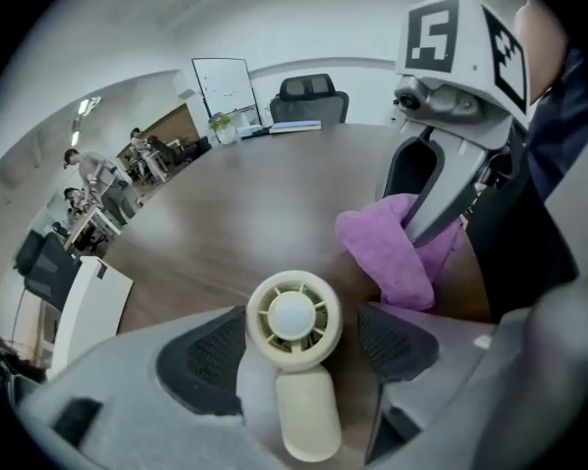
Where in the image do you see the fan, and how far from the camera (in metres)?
(293,318), 0.093 metres
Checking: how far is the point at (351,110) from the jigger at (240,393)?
not found
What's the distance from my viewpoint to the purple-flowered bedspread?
not in the image
